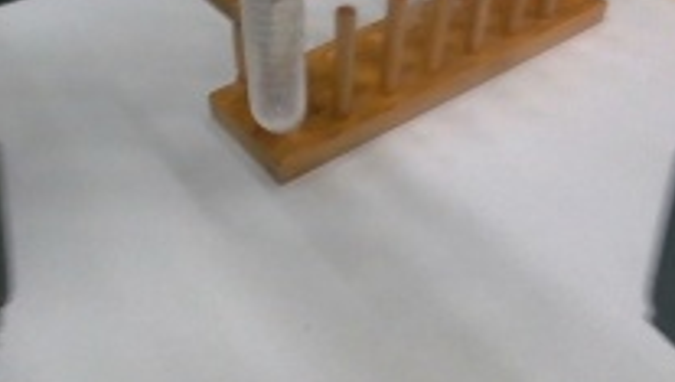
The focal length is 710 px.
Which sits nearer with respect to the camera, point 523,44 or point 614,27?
point 523,44

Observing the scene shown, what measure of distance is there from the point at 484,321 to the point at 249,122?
0.144 meters

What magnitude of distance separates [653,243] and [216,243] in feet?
0.613

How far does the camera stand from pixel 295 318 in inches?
11.30

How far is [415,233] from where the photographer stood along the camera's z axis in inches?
12.61

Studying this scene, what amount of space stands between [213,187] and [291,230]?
0.046 metres

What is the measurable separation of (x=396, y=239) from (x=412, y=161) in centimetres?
5.1

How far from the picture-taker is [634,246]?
319mm

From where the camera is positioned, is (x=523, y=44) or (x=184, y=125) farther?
(x=523, y=44)

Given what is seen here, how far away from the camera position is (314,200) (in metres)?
0.332

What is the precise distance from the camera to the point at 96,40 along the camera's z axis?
0.425 m

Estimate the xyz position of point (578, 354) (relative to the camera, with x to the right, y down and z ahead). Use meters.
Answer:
(0.088, 0.060, 0.281)

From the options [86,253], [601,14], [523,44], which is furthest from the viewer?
[601,14]

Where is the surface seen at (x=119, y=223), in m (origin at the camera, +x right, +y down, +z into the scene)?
(-0.101, 0.015, 0.319)

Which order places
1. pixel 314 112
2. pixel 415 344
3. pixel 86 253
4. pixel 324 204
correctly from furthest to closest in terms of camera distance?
pixel 314 112 > pixel 324 204 > pixel 86 253 > pixel 415 344

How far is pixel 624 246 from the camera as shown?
0.319 m

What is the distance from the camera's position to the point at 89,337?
277mm

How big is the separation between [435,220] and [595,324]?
0.076 m

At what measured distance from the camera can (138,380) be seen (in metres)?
0.265

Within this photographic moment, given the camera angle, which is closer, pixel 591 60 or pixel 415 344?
pixel 415 344

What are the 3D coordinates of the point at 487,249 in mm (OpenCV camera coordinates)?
(63, 24, 316)

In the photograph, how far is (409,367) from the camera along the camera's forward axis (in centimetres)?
27.4

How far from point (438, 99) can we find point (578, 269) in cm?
11.6
